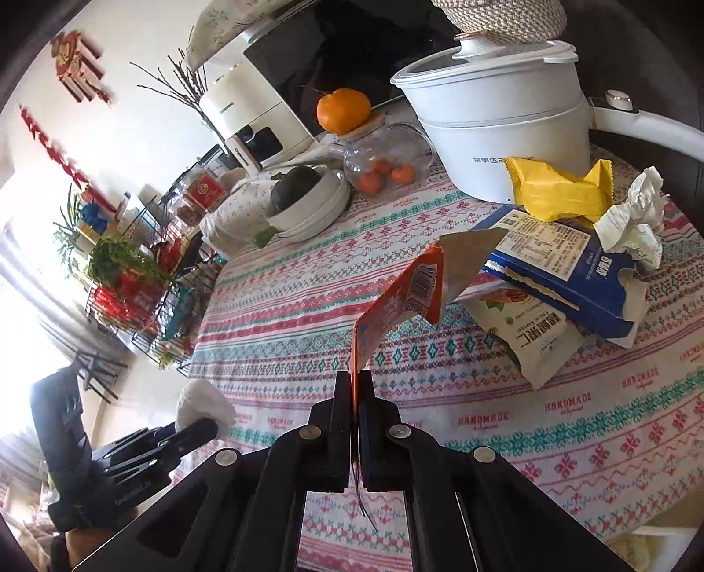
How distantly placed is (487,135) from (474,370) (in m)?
0.22

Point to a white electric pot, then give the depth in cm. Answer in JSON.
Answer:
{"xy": [497, 115], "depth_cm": 17.0}

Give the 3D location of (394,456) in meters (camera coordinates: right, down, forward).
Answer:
(0.012, 0.044, 0.072)

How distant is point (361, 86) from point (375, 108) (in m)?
0.06

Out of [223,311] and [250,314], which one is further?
[223,311]

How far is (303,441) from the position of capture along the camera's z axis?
7.4cm

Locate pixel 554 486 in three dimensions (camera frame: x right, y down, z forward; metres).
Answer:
(0.140, 0.124, 0.118)

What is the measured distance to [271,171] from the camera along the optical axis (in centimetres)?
54.9

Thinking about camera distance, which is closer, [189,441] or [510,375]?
[189,441]

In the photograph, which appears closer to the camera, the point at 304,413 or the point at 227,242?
the point at 304,413

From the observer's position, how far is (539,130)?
163mm

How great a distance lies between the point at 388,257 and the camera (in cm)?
33.6

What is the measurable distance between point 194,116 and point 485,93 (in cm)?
98.7

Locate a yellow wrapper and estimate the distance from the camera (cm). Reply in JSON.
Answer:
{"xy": [559, 189], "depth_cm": 16.7}

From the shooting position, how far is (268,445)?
10.52 inches

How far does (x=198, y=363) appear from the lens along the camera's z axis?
44.0 cm

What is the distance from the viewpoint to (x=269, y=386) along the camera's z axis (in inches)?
12.56

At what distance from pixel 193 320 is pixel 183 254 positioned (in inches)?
7.43

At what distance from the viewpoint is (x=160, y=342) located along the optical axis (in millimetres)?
603

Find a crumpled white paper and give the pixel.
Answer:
(634, 220)

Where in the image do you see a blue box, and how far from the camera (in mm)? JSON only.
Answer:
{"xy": [568, 273], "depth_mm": 169}

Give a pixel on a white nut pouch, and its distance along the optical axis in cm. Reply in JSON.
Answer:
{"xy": [533, 339], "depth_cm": 18.8}
